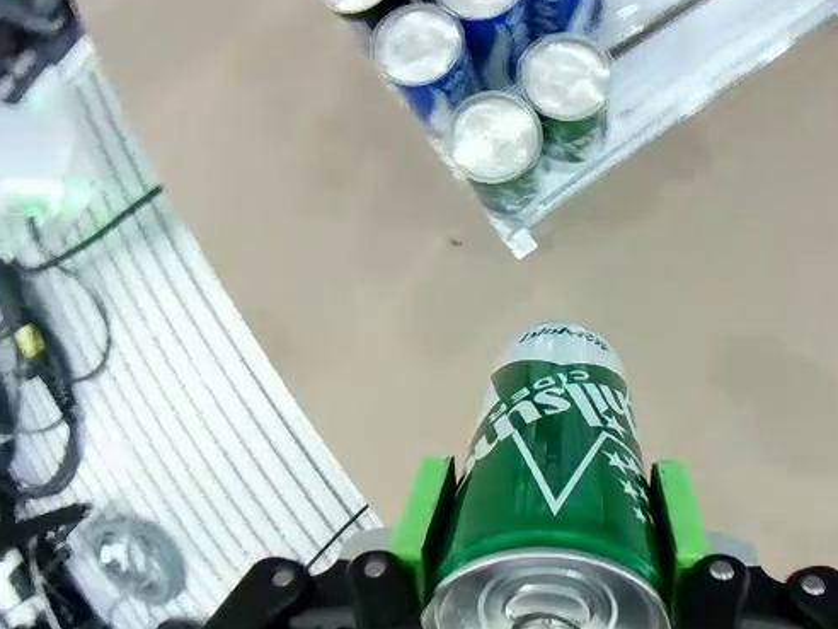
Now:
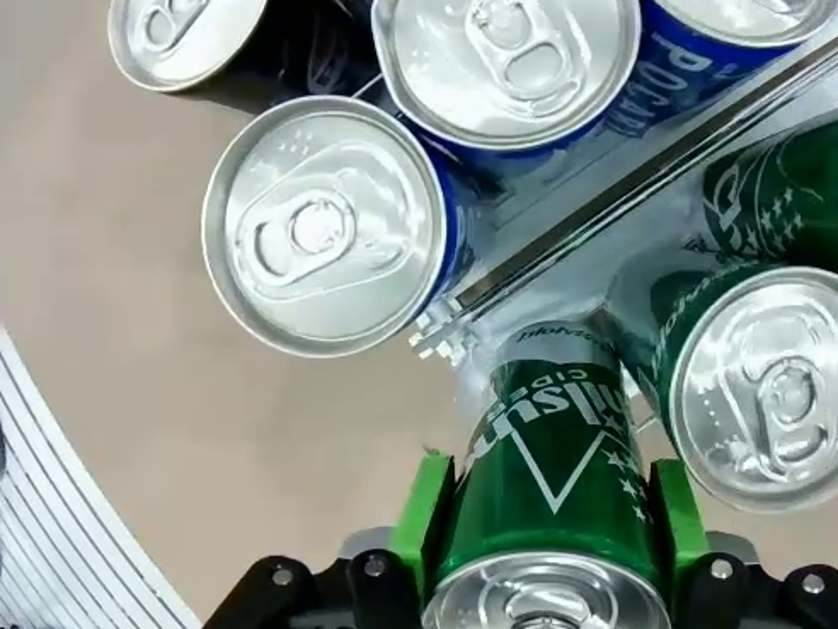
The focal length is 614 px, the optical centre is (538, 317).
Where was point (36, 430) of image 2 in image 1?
[140, 328]
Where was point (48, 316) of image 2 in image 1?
[203, 187]
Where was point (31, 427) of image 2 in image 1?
[136, 326]
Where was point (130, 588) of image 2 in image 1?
[201, 456]
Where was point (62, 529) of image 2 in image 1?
[148, 411]
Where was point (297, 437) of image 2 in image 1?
[368, 240]
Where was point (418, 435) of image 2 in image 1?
[440, 232]
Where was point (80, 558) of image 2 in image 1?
[161, 436]
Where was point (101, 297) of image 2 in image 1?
[246, 171]
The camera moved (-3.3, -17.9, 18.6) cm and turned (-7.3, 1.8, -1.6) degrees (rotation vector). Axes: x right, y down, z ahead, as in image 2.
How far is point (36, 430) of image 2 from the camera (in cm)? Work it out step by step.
Match in image 1: (140, 328)
Lens distortion: too large to triangulate
Depth: about 41.4 cm
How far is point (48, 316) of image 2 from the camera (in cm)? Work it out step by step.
Match in image 1: (203, 187)
Lens distortion: too large to triangulate
Depth: about 26.2 cm
